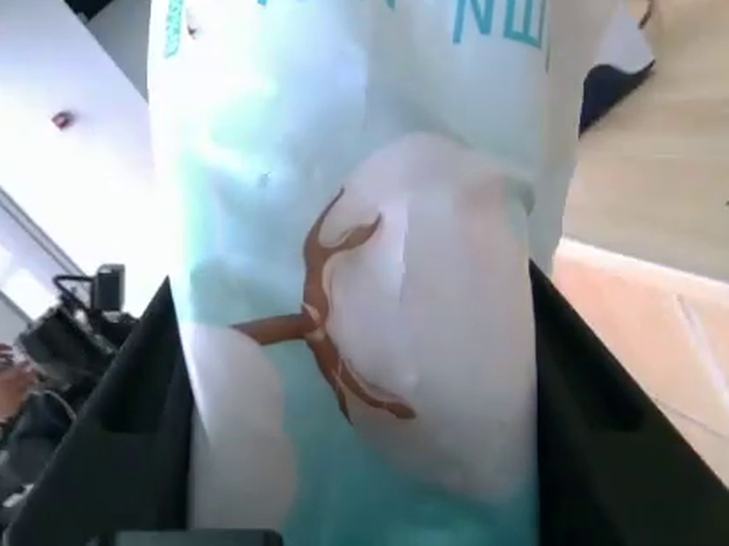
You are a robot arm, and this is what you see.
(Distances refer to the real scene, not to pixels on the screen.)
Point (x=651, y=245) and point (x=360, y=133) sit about 29.1 centimetres from each other.
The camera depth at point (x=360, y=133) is 8.2 centimetres.
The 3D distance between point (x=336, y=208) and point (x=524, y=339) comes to 3.2 centimetres.
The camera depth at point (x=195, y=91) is 8.5 centimetres.
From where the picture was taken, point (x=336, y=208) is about 8.0 centimetres away.
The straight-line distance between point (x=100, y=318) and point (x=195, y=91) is 50.3 centimetres.
